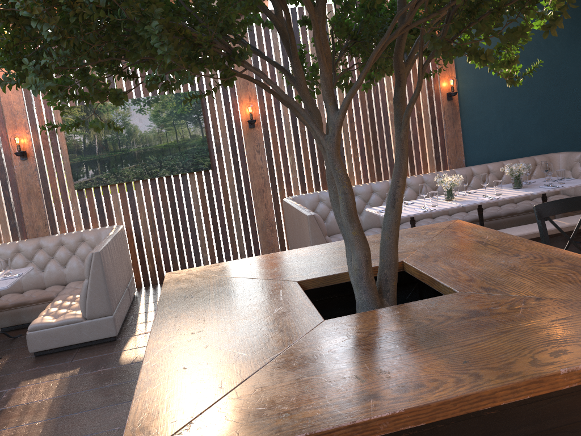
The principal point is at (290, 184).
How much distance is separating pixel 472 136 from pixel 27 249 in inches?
233

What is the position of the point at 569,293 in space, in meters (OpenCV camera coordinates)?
(0.95, 0.37, 1.70)

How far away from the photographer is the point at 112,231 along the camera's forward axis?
5.60 metres

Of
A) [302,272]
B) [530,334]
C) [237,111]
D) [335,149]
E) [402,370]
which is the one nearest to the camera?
[402,370]

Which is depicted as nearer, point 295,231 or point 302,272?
point 302,272

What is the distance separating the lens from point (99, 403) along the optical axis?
3496 mm

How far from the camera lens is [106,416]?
10.8 feet

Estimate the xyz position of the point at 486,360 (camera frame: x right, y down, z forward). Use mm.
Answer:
(523, 470, 1340)

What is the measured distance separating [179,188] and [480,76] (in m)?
4.38

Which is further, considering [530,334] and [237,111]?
[237,111]

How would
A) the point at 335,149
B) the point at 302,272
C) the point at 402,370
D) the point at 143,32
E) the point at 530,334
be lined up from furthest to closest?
1. the point at 302,272
2. the point at 335,149
3. the point at 143,32
4. the point at 530,334
5. the point at 402,370

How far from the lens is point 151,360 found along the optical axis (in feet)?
5.39

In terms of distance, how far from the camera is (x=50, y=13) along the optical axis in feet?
5.25

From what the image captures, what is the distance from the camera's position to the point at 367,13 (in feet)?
8.98

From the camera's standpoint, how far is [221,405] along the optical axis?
1301 millimetres

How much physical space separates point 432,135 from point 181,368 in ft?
19.5

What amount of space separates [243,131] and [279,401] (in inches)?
209

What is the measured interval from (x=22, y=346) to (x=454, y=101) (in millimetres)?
5895

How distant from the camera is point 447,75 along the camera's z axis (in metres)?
6.85

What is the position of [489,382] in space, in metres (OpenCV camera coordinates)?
(0.49, 0.49, 1.23)

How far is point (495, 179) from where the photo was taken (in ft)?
22.3

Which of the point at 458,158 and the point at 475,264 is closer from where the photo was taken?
the point at 475,264

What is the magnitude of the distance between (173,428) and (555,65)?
24.9ft
